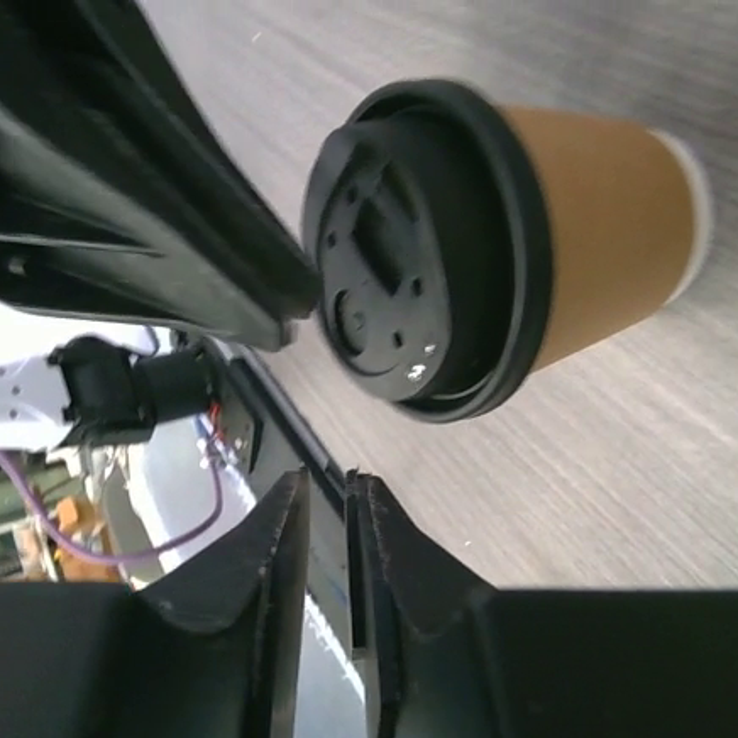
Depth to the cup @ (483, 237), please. 14.6 centimetres.
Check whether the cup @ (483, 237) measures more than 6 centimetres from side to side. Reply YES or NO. YES.
